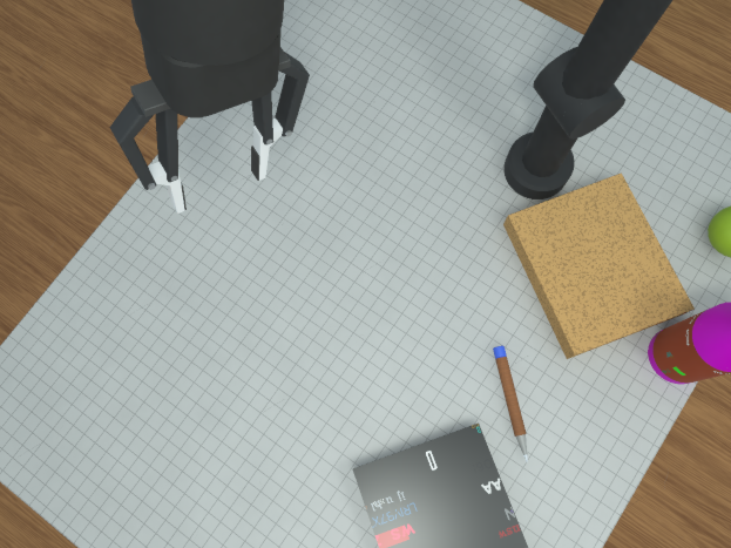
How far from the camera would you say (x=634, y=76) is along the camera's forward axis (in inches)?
35.34

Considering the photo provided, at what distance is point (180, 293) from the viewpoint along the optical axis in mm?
829

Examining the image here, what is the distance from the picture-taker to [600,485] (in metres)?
0.762

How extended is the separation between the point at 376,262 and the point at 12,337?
18.36 inches

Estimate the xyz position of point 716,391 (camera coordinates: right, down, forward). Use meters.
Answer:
(0.748, 0.251, 1.452)

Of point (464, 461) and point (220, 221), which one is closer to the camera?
point (464, 461)

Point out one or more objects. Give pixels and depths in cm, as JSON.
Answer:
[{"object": "bottle", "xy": [716, 343], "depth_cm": 65.7}, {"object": "box", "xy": [596, 265], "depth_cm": 79.4}, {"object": "marker", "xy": [510, 398], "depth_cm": 77.5}]

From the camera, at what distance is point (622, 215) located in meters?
0.810

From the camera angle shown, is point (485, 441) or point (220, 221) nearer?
point (485, 441)

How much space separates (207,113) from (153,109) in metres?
0.030

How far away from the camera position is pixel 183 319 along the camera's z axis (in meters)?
0.820

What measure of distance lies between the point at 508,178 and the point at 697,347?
0.977 ft

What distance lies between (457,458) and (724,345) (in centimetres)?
29.1

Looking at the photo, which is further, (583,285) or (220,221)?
(220,221)

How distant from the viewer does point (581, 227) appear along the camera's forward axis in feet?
2.647

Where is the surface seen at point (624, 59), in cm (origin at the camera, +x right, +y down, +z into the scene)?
(22.6, -18.7, 59.0)

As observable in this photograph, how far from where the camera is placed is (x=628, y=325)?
77.4cm

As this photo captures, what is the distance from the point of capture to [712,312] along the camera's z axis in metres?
0.671
